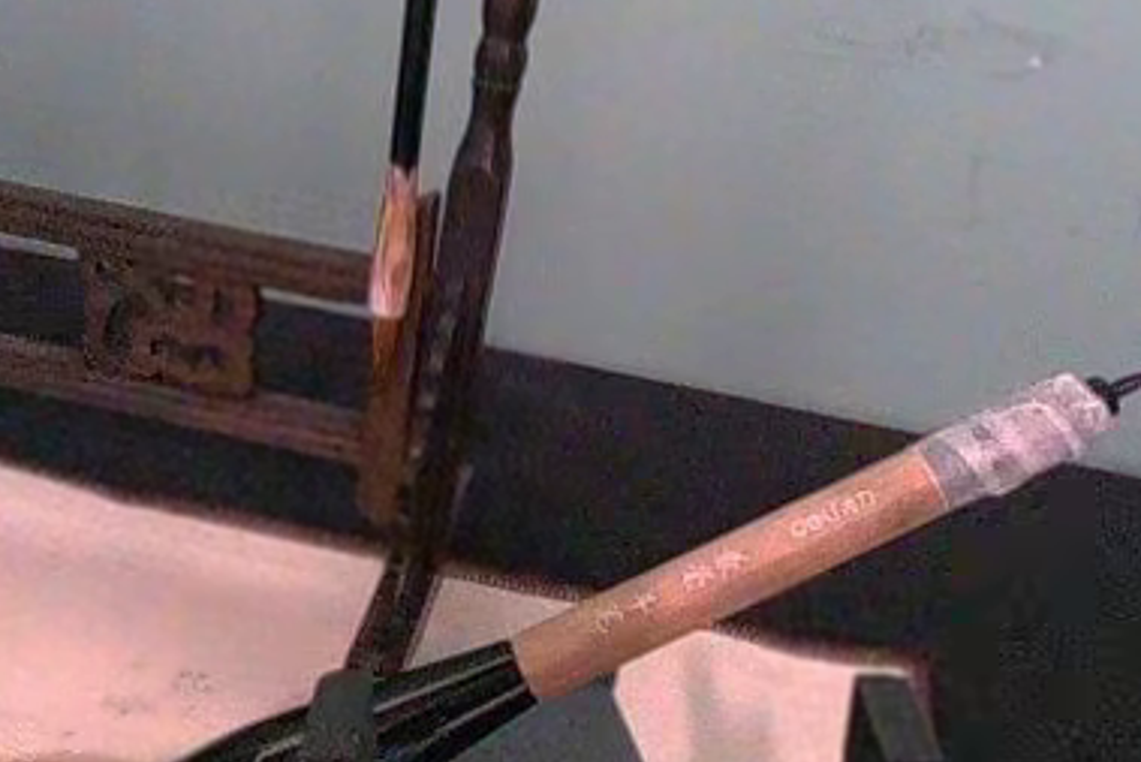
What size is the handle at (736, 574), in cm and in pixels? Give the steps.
Actual span: about 11.4 cm
Edge pixels: (525, 676), (1103, 399)
Span in pixels = sqrt((1103 - 525)^2 + (676 - 399)^2) = 641 px
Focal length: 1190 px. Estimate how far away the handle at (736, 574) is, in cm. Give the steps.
Distance = focal length * actual span / span in pixels = 1190 * 11.4 / 641 = 21.2 cm
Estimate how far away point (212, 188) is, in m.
0.489
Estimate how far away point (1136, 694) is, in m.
0.360
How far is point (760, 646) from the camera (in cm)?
35.0
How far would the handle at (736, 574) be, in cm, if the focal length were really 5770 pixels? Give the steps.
Distance = focal length * actual span / span in pixels = 5770 * 11.4 / 641 = 102.6 cm
